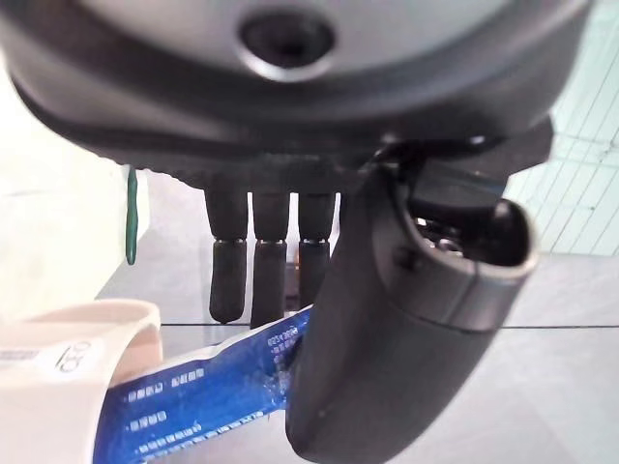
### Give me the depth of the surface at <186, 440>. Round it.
11 centimetres, roughly.

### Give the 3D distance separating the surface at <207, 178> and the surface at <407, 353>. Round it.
7 centimetres or so.

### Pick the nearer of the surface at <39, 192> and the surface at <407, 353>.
That would be the surface at <407, 353>.

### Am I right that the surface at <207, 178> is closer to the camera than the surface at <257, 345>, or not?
yes

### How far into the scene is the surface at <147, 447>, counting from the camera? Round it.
It's roughly 10 centimetres from the lens.

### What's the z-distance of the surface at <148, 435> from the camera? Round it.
Depth: 10 centimetres.

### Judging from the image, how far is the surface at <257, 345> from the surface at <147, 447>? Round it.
roughly 5 centimetres

